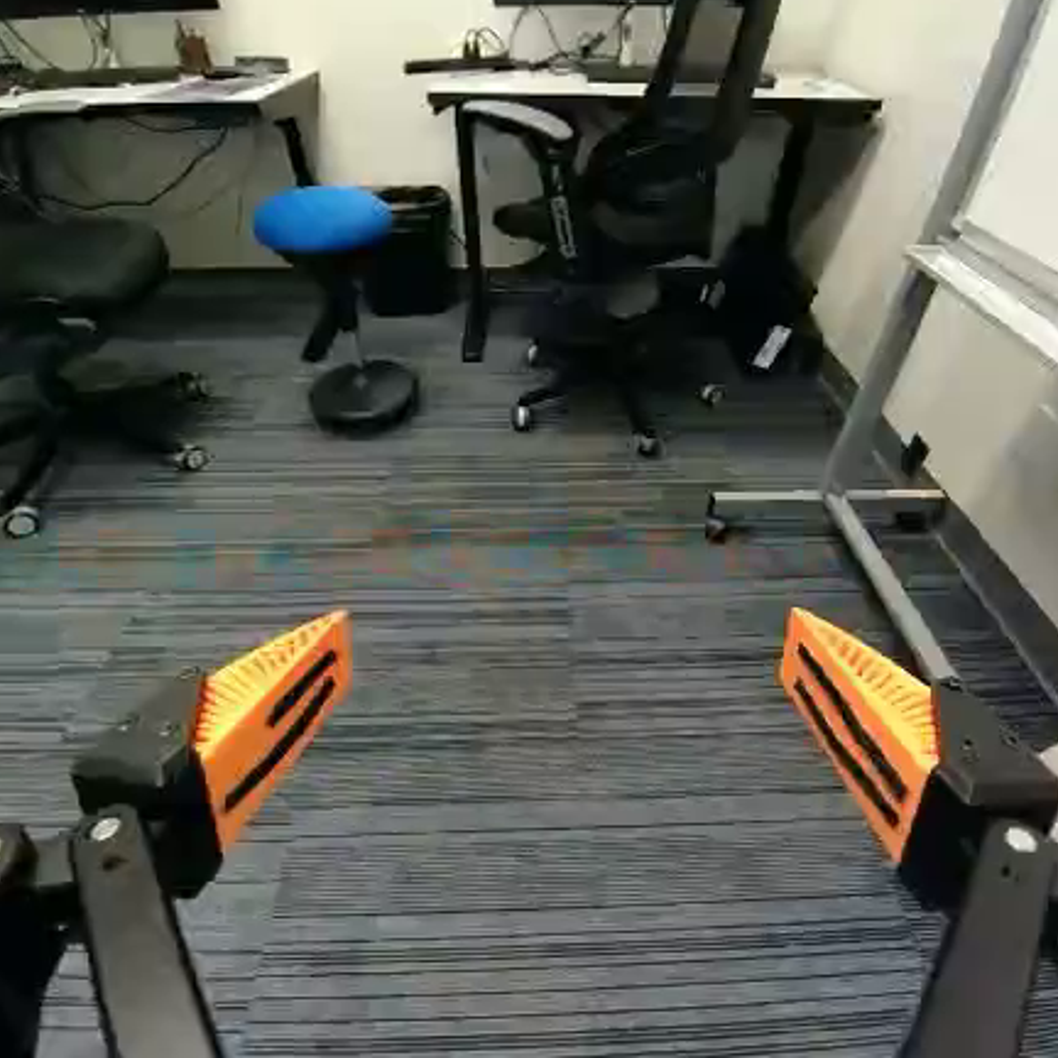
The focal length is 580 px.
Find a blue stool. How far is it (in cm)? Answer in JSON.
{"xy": [324, 231], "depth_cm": 128.9}
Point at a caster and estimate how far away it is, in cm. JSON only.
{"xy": [20, 520], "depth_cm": 133.6}
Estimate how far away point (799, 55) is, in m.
1.95
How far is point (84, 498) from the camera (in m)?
1.46
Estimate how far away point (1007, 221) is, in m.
0.82
